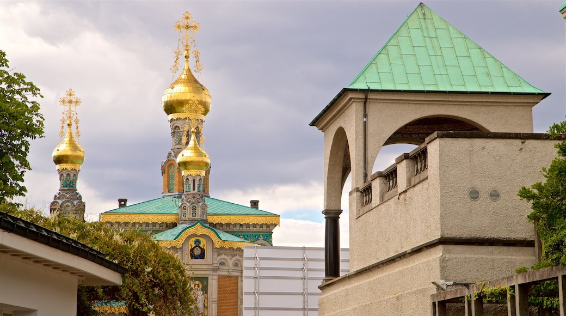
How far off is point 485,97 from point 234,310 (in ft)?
147

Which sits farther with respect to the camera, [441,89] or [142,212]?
[142,212]

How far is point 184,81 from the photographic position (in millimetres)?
71812

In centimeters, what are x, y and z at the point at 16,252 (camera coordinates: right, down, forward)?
(-271, 96, 966)

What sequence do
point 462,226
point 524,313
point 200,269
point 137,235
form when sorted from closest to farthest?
1. point 524,313
2. point 462,226
3. point 137,235
4. point 200,269

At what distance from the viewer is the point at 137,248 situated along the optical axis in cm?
1806

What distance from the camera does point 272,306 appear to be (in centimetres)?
3231

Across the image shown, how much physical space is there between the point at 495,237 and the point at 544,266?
128cm

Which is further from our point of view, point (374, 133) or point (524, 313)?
point (374, 133)

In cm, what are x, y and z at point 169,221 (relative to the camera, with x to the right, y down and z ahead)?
(-782, 437, 6550)

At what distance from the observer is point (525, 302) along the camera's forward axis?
10.0m

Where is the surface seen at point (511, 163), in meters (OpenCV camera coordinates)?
(3.03, 0.08, 12.62)

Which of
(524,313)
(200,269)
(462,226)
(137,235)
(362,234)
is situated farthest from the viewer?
(200,269)

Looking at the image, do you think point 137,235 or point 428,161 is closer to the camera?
point 428,161

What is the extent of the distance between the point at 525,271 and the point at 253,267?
20.7 meters

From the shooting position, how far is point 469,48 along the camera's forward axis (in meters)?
17.2

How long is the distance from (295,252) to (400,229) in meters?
20.2

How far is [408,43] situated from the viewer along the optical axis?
57.1 ft

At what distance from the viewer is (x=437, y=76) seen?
652 inches

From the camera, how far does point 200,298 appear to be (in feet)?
187

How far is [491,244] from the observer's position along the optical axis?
12328 millimetres

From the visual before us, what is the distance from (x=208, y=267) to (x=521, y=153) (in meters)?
47.7

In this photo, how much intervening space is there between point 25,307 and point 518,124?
30.4 feet
